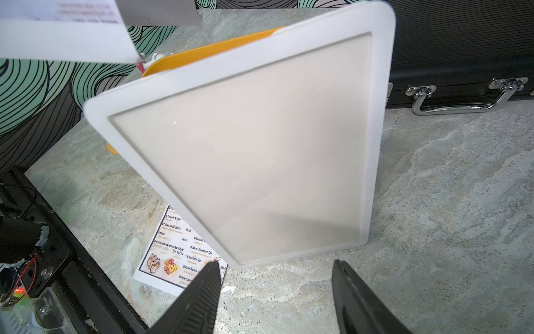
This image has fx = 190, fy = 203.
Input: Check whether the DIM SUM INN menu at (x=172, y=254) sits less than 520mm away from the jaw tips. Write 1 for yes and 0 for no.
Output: 1
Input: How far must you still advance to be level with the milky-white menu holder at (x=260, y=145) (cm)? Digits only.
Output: 5.2
